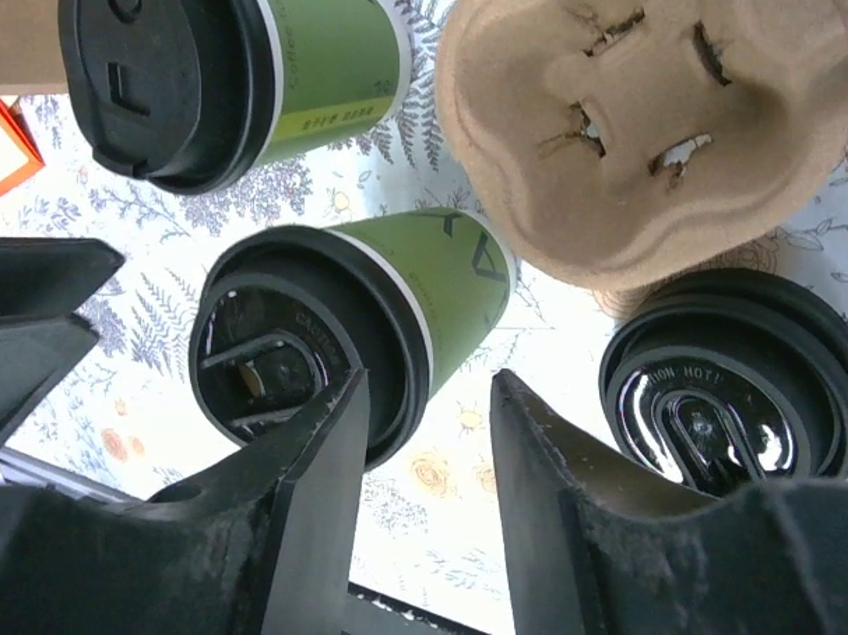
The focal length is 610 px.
A crop window starts centred on the image; to bring it closer to the green cup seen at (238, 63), should it slide left or right?
a. right
b. left
-> b.
To set a sponge in the opposite half of the image from the green cup, should the robot put it in the right or left half?
a. right
b. left
-> a.
